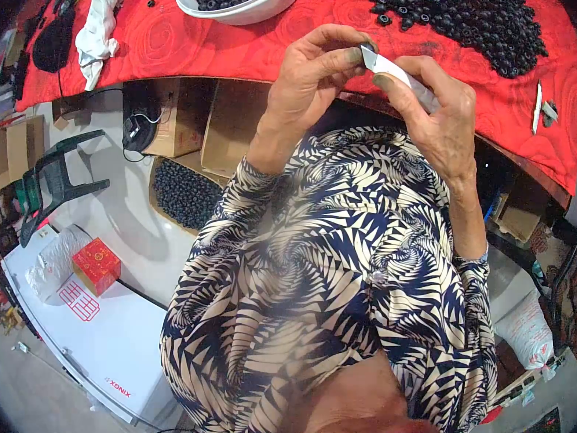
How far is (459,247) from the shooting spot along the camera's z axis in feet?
0.855

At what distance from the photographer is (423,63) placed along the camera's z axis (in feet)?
0.399

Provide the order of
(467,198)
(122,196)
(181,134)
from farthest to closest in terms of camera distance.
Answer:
(122,196) → (181,134) → (467,198)

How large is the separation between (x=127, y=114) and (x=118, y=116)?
14.02 inches

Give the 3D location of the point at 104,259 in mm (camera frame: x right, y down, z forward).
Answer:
(-1215, 269, 1105)

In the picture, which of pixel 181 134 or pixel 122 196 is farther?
pixel 122 196

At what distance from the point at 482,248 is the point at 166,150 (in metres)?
0.815

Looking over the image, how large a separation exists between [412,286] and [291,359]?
0.141 metres

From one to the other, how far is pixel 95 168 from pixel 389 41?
4.815ft

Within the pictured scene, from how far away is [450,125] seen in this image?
0.130 meters

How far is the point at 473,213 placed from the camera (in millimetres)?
198

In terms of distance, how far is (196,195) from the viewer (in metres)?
0.695

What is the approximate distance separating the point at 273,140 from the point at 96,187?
1.387 metres

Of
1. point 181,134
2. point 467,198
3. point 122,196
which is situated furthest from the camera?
point 122,196

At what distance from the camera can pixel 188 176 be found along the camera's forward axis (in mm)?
680

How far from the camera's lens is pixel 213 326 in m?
0.162

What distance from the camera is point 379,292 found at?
177 millimetres

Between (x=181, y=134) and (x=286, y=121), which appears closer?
(x=286, y=121)

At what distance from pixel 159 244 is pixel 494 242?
1.727 meters

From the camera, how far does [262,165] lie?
0.895 feet

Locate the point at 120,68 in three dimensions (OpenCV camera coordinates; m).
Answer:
(-0.312, -0.278, 0.262)

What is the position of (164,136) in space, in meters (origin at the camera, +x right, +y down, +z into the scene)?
(-0.395, -0.258, 0.607)
